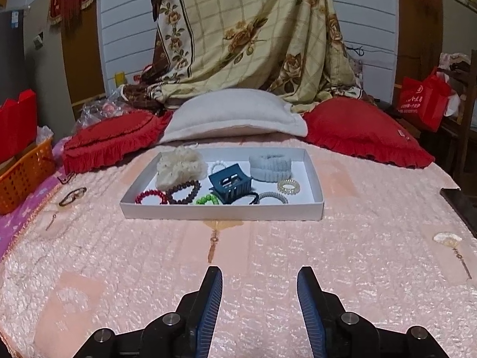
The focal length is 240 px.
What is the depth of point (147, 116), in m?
0.60
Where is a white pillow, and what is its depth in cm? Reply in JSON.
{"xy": [231, 111], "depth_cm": 57.8}
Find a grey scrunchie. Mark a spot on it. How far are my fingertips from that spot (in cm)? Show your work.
Where the fingertips would meet: pixel (257, 278), depth ≈ 12.9 cm
Grey scrunchie: pixel (271, 167), depth ≈ 42.5 cm
Forward = object depth − fingertip depth = 42.5 − 12.9 = 29.6 cm
Right of the fingertips ≈ 2.8 cm
Down from the fingertips ≈ -12.0 cm
Straight-line distance = √(forward² + right² + down²) = √(29.6² + 2.8² + (-12.0)²) = 32.1 cm
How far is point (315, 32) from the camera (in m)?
0.84
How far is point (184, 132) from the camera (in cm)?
58.5
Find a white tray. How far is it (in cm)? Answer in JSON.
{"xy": [305, 205], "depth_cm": 34.0}
